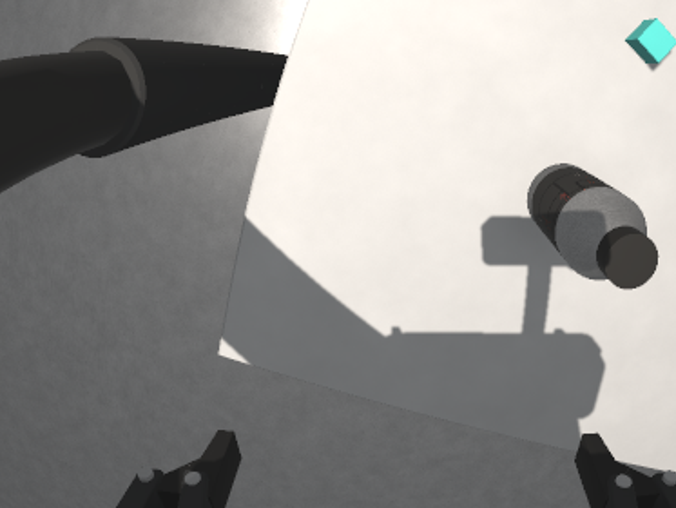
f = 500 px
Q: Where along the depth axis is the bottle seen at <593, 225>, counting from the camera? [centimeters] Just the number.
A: 23.4
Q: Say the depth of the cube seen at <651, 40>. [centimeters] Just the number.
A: 26.4
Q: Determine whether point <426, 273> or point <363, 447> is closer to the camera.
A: point <426, 273>
